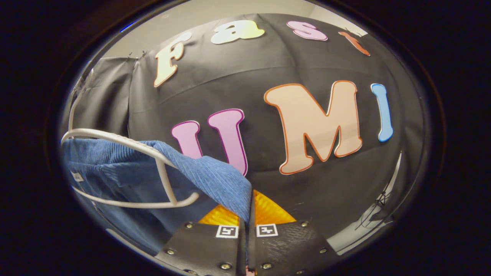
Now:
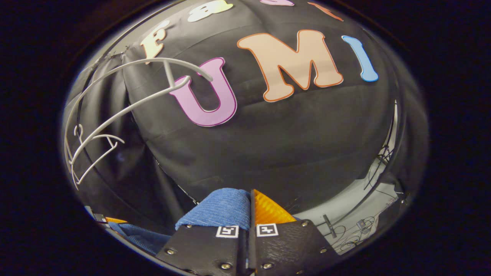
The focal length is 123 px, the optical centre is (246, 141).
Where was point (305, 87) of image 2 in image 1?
[324, 159]
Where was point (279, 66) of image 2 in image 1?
[304, 135]
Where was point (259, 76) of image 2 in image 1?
[279, 144]
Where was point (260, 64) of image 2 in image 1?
[284, 128]
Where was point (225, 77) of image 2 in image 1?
[240, 137]
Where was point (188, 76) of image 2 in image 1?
[196, 123]
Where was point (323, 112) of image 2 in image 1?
[335, 181]
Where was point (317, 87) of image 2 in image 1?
[336, 158]
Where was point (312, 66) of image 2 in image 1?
[337, 132]
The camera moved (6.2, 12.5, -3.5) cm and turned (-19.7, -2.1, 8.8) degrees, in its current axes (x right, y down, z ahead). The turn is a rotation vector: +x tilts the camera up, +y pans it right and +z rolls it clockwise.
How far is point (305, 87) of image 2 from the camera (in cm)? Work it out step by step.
Same point in image 1: (324, 159)
Lens distortion: too large to triangulate
Estimated depth ~ 37.5 cm
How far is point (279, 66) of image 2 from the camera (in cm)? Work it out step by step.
Same point in image 1: (304, 135)
Lens distortion: too large to triangulate
Estimated depth ~ 34.1 cm
